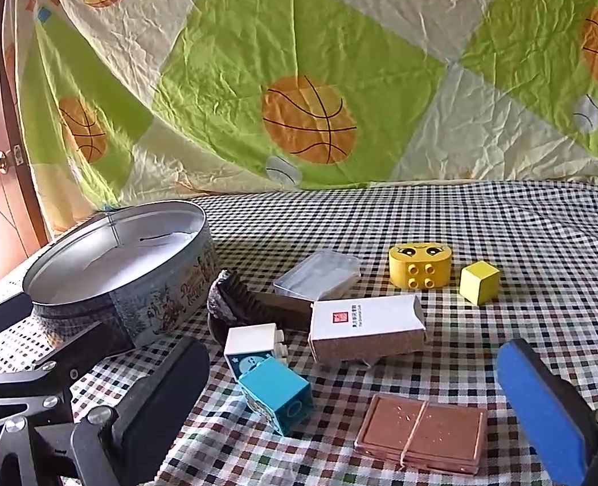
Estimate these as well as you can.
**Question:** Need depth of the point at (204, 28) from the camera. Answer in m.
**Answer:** Approximately 0.505 m

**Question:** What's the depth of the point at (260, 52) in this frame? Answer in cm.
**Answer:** Approximately 51.0 cm

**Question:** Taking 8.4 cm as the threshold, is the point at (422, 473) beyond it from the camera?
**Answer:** Yes

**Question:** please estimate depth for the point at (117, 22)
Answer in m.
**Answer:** Approximately 0.523 m

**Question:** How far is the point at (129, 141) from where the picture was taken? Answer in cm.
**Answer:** Approximately 65.5 cm

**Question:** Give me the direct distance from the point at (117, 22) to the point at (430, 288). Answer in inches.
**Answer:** Approximately 28.3 in

